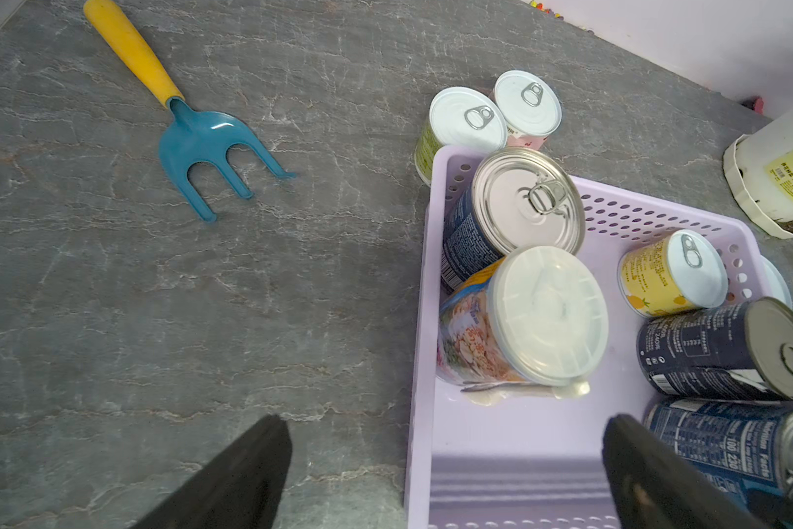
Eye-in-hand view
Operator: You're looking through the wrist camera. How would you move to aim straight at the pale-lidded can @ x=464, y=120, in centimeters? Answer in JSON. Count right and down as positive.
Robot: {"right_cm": 2.2, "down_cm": -4.6}
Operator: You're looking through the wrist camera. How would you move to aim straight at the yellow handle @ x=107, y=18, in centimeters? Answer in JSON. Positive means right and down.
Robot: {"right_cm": -27.5, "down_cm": -12.1}
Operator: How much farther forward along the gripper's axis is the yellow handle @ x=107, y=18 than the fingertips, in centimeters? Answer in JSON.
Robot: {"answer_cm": 26.0}
